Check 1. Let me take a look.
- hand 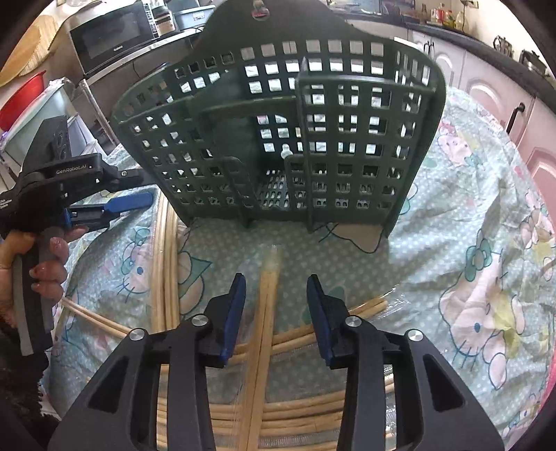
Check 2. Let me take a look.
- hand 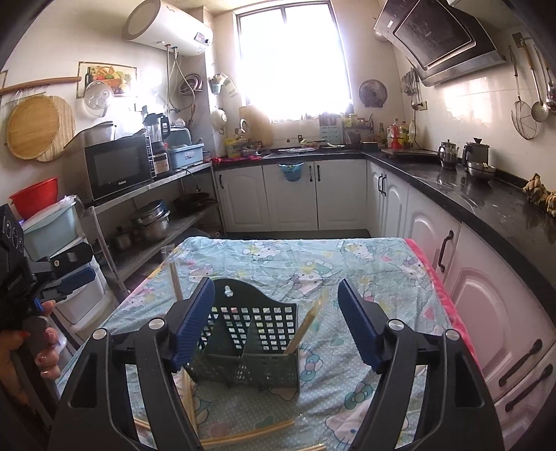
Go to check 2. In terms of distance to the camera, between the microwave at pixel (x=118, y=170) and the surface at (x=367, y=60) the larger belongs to the surface at (x=367, y=60).
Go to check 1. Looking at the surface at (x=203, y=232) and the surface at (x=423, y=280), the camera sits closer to the surface at (x=423, y=280).
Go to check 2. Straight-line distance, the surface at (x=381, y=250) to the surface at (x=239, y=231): 154.0 cm.
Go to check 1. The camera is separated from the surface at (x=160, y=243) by 17.2 cm.
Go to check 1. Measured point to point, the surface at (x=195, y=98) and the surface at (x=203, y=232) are 11.7 cm apart.
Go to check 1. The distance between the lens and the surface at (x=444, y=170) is 17.1 cm.
